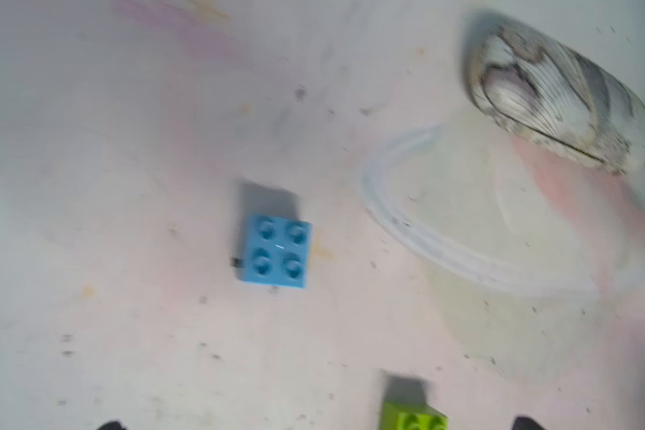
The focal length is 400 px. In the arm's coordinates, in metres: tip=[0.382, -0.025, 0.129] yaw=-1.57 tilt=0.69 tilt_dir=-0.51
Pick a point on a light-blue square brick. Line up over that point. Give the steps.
Light-blue square brick: pixel (275, 250)
Spot straight below the gripper: (230, 331)
Gap right in the image ≈ 0.018 m
Gap up in the image ≈ 0.039 m
Image right, in the arm's axes = (cos(yaw), sin(yaw)) = (cos(-1.57), sin(-1.57)) = (0.001, -1.000)
Image up, in the arm's axes = (-sin(yaw), cos(yaw)) = (1.000, 0.001)
Move = gap right × image right + gap up × image up = 0.018 × (0.001, -1.000) + 0.039 × (1.000, 0.001) = (0.039, -0.018) m
Goal = tip + move = (0.382, -0.025) + (0.039, -0.018) = (0.421, -0.043) m
Length of the move = √(0.039² + (-0.018)²) = 0.043 m
Already lined up (within 0.02 m)? 0.043 ≥ 0.02, so no
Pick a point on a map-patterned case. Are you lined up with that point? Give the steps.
Map-patterned case: pixel (560, 101)
Spot straight below the gripper: (230, 331)
Gap right in the image ≈ 0.201 m
Gap up in the image ≈ 0.127 m
Image right, in the arm's axes = (cos(yaw), sin(yaw)) = (cos(-1.57), sin(-1.57)) = (0.001, -1.000)
Image up, in the arm's axes = (-sin(yaw), cos(yaw)) = (1.000, 0.001)
Move = gap right × image right + gap up × image up = 0.201 × (0.001, -1.000) + 0.127 × (1.000, 0.001) = (0.127, -0.201) m
Goal = tip + move = (0.382, -0.025) + (0.127, -0.201) = (0.509, -0.226) m
Length of the move = √(0.127² + (-0.201)²) = 0.238 m
Lined up (within 0.02 m)? 0.238 ≥ 0.02, so no
